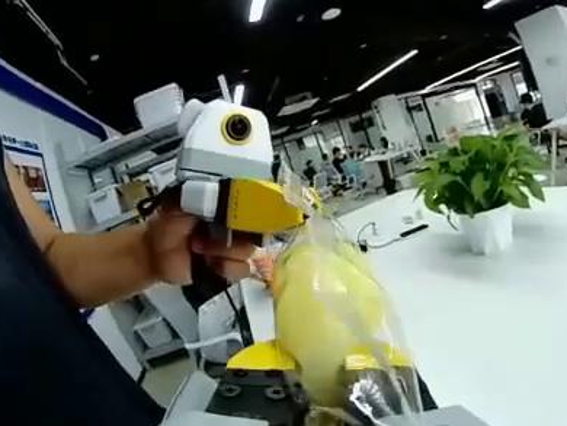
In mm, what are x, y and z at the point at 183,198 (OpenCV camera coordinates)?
(-64, -9, 189)

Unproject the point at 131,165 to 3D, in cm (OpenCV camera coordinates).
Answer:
(-189.3, -56.8, 342.9)

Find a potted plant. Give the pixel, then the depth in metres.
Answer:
(484, 188), 0.576 metres

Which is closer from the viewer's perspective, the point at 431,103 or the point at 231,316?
the point at 231,316

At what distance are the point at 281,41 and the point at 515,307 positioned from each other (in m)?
4.033

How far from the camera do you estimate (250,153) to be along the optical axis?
245 mm

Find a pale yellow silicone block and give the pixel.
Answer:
[322,304]

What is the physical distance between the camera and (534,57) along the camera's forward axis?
343.7cm

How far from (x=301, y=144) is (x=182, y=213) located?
6028 mm

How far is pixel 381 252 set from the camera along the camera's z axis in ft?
3.373

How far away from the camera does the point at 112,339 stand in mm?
2066

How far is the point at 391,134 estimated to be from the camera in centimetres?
555.8

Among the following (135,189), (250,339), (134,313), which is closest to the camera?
(250,339)

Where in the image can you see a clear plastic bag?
(356, 361)

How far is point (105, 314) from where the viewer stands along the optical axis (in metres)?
2.137

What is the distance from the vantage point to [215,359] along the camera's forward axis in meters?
1.262

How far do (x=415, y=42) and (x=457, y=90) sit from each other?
4.618 feet

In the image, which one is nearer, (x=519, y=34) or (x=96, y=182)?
(x=96, y=182)

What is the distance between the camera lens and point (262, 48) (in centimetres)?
368.7

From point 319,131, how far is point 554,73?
473.9 centimetres
